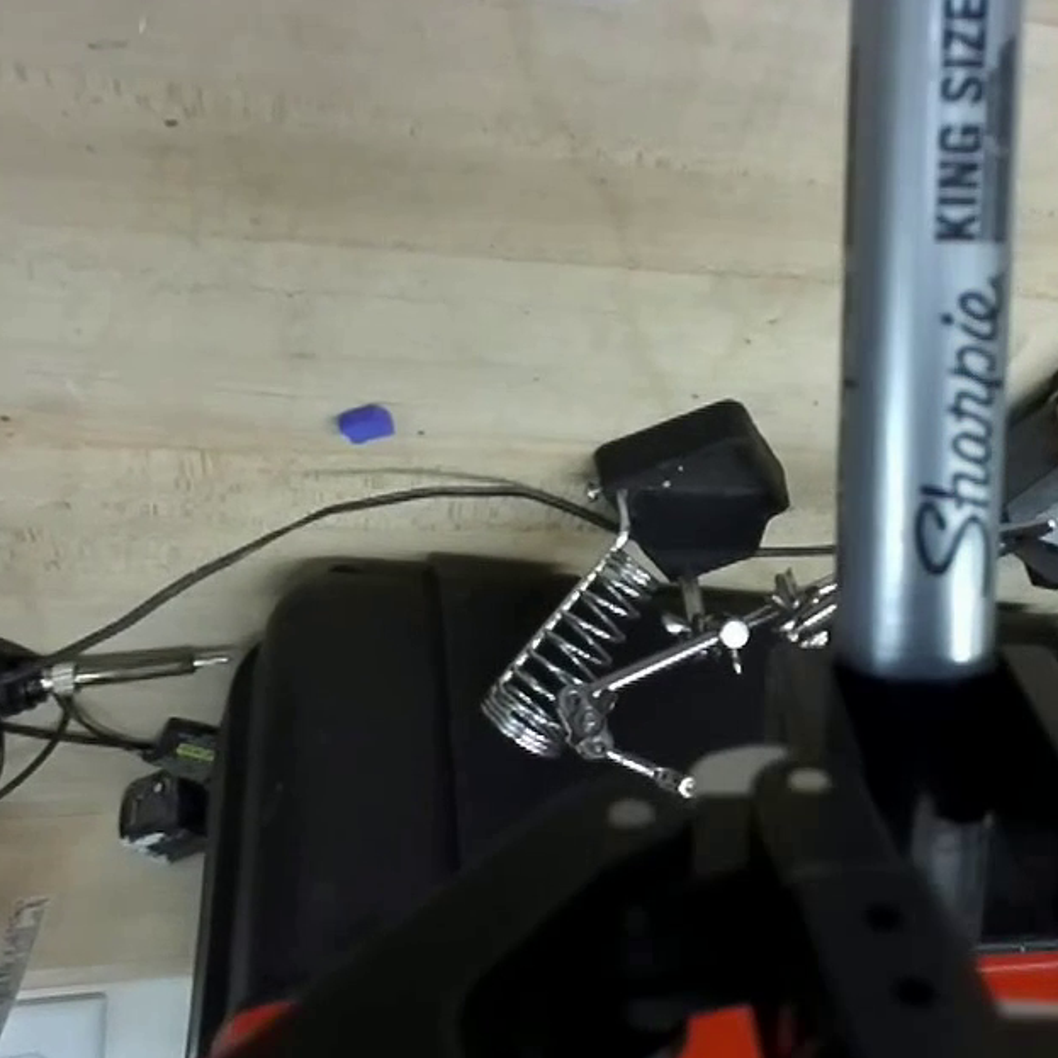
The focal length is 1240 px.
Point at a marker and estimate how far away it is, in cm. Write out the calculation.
Position in the image: (929, 326)
Opposite edges: (843, 330), (1007, 336)
Span in the image = √((1007 - 843)² + (336 - 330)²) = 164 px
Real span ≈ 2.0 cm
Depth = focal length × real span / span in the image = 1240 × 2.0 / 164 = 15.1 cm
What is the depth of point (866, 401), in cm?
15.6
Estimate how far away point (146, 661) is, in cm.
49.4
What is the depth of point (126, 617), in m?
0.471
